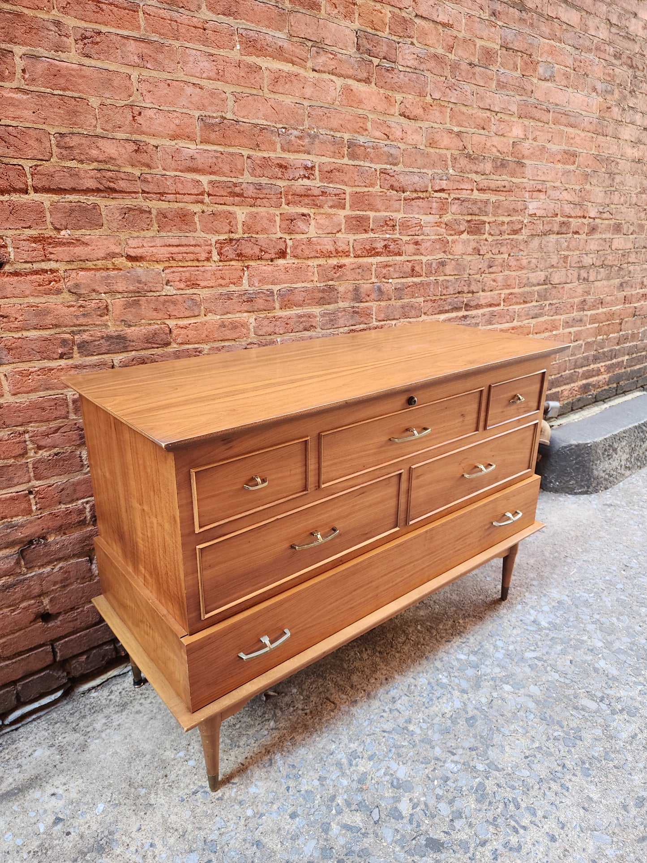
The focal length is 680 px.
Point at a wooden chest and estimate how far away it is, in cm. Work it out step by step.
Location: (303, 495)
Edges: (103, 584), (544, 384)
Apparent span = √((544 - 103)² + (584 - 384)²) = 484 px
Physical span ≈ 105.4 cm
Distance from the camera = focal length × physical span / apparent span = 680 × 105.4 / 484 = 148.1 cm
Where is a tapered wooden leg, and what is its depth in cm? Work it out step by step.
Location: (211, 748)
Edges: (211, 717), (213, 791)
Apparent span = √((213 - 211)² + (791 - 717)²) = 74 px
Physical span ≈ 15.2 cm
Distance from the camera = focal length × physical span / apparent span = 680 × 15.2 / 74 = 139.7 cm
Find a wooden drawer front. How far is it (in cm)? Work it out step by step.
Location: (348, 593)
Edges: (190, 676), (537, 495)
Apparent span = √((537 - 190)² + (676 - 495)²) = 391 px
Physical span ≈ 88.7 cm
Distance from the camera = focal length × physical span / apparent span = 680 × 88.7 / 391 = 154.3 cm
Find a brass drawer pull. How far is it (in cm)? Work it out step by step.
Location: (267, 646)
Edges: (241, 659), (290, 633)
Apparent span = √((290 - 241)² + (659 - 633)²) = 55 px
Physical span ≈ 11.4 cm
Distance from the camera = focal length × physical span / apparent span = 680 × 11.4 / 55 = 140.9 cm
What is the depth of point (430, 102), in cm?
217.6
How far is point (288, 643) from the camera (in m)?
1.471
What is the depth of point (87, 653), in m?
1.770
